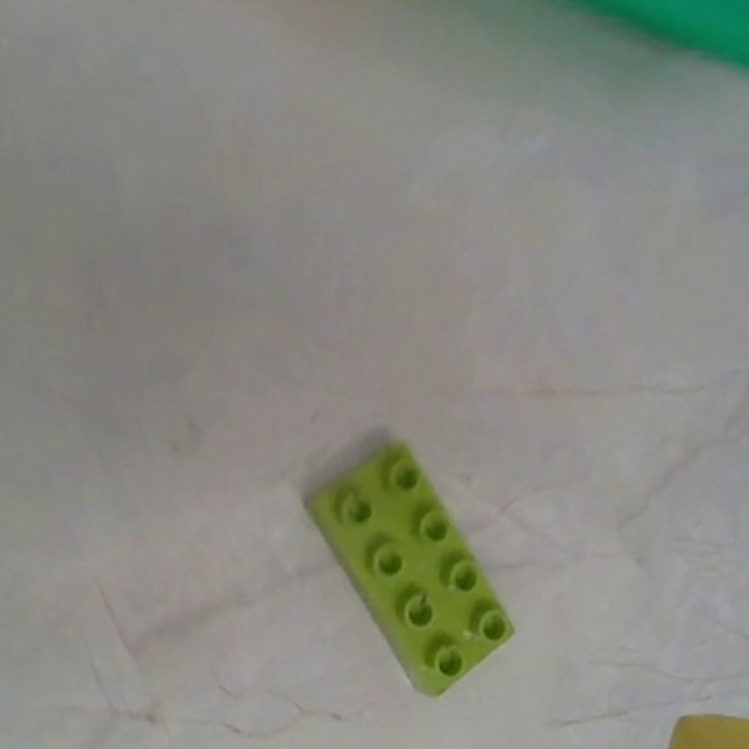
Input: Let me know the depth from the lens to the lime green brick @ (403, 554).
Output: 21.3 centimetres
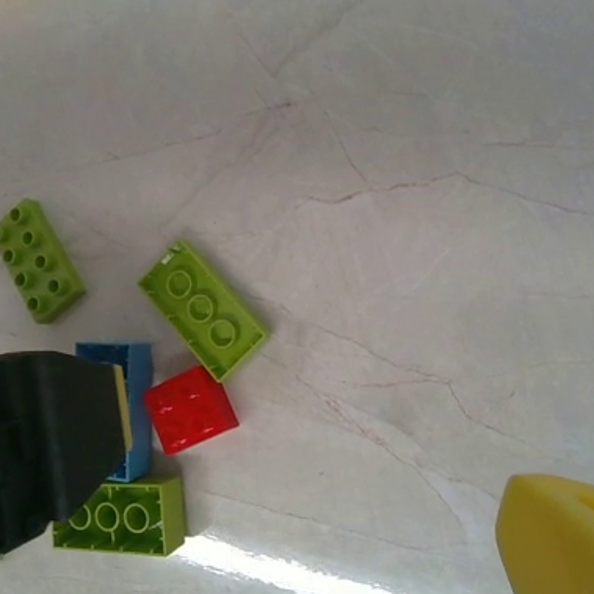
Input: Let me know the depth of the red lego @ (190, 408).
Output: 27.8 centimetres
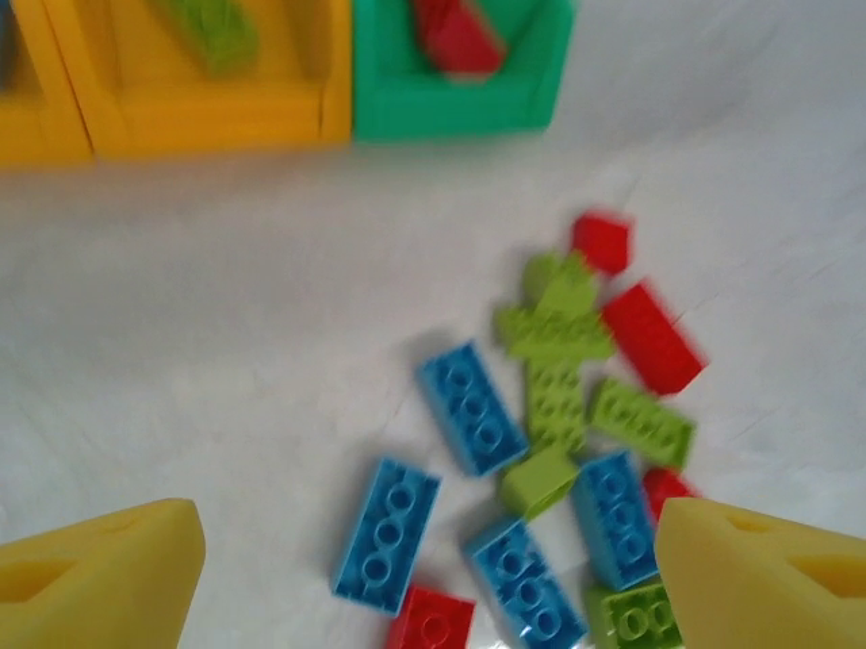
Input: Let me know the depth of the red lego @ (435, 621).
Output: 24.0 centimetres
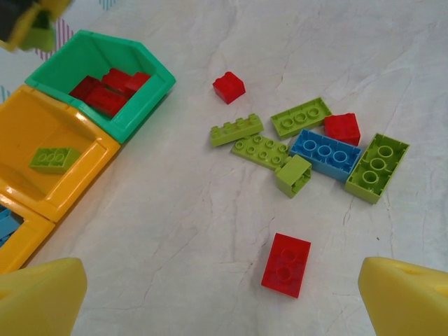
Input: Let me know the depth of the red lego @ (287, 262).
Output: 23.7 centimetres
